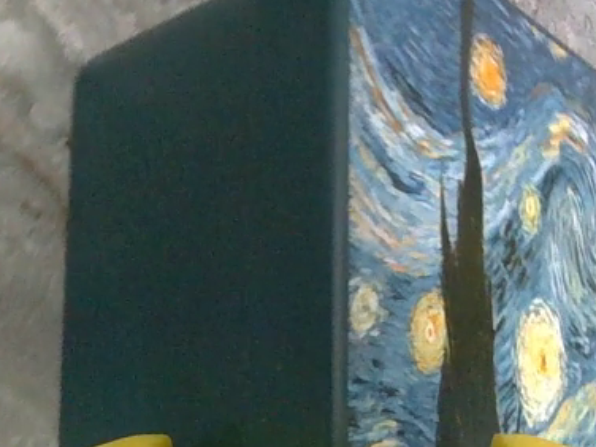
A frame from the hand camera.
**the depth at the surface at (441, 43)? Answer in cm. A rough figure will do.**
It's 10 cm away.

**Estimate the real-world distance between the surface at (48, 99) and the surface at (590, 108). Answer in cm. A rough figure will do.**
roughly 12 cm

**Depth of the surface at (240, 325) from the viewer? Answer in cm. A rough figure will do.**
The depth is 9 cm.

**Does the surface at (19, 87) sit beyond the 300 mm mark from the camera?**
No

